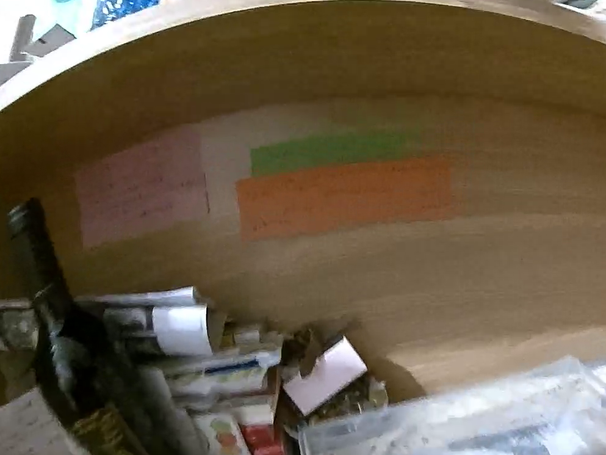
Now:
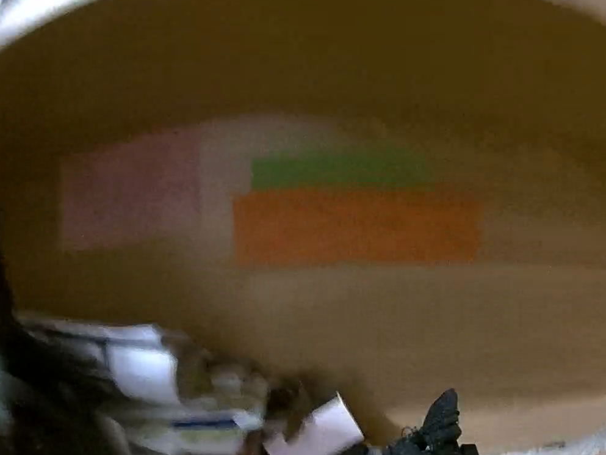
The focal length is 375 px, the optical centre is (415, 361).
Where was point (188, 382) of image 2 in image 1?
[215, 338]
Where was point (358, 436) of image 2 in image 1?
[362, 369]
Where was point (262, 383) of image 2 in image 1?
[277, 335]
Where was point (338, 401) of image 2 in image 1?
[344, 342]
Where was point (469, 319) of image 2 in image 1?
[452, 264]
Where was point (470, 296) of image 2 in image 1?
[451, 244]
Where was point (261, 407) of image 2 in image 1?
[278, 351]
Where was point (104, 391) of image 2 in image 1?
[147, 351]
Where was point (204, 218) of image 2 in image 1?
[213, 203]
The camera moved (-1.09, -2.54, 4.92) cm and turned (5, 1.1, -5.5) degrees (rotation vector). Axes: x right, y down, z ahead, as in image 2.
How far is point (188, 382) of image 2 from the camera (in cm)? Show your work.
In image 1: (215, 338)
Lens distortion: too large to triangulate
Depth by eye ≈ 23.3 cm
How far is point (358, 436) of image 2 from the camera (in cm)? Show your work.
In image 1: (362, 369)
Lens distortion: small
Without the rotation = (362, 369) rotated by (-5, -1.1, 5.5) degrees = (352, 396)
Shift in y = 396 - 436 = -40 px
Pixels from centre = 396 - 361 = 35 px
Depth = (focal length * move down - pixels from centre * move ahead) / shift = (375 * (-2.54) - 35 * 4.92) / (-40) = (-952.5 - 172.2) / (-40) = -1124.7 / (-40) = 28.1 cm
